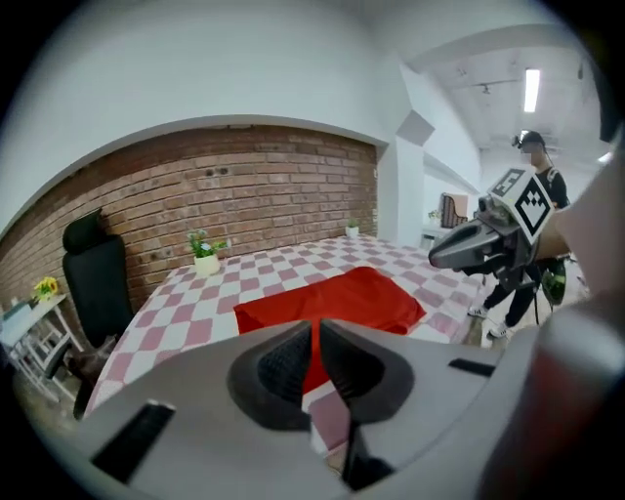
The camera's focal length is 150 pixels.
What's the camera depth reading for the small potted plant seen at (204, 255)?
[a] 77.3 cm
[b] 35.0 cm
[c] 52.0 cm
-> c
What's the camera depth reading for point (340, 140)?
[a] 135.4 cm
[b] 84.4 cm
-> b
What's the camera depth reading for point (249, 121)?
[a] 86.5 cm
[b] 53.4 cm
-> b
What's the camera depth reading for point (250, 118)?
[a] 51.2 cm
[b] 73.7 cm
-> a
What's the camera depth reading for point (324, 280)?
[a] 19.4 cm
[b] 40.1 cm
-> b
